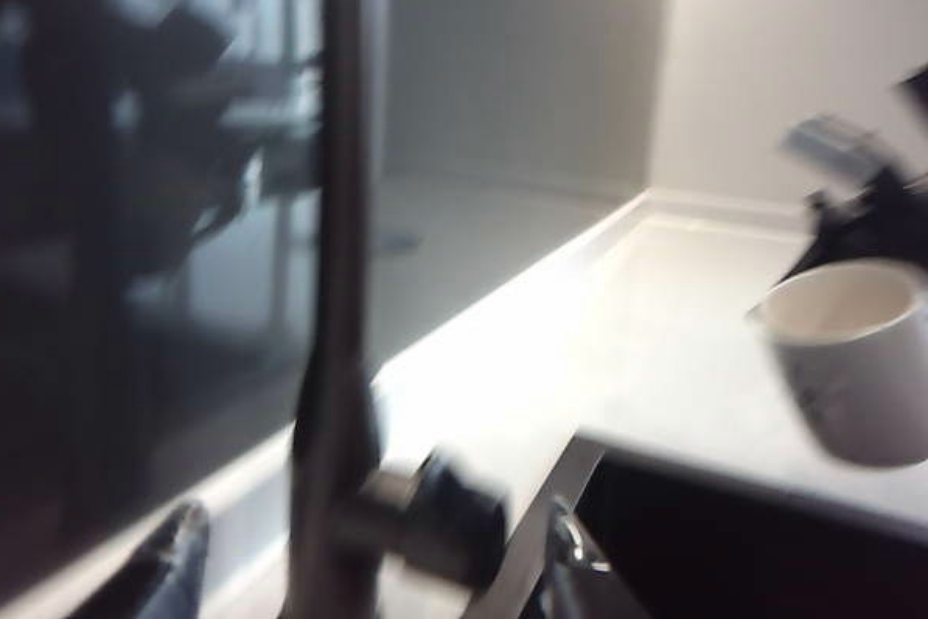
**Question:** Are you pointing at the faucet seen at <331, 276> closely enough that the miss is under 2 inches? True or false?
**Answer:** false

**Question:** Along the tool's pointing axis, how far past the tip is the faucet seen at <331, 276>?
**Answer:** approximately 7 inches

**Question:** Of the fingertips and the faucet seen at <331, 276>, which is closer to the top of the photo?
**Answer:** the faucet seen at <331, 276>

